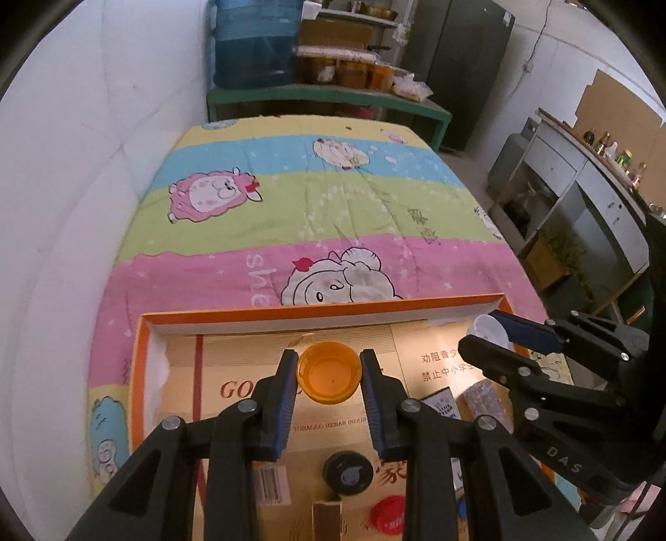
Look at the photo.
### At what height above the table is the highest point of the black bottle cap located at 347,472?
approximately 0.019 meters

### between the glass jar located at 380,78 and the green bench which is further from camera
the glass jar

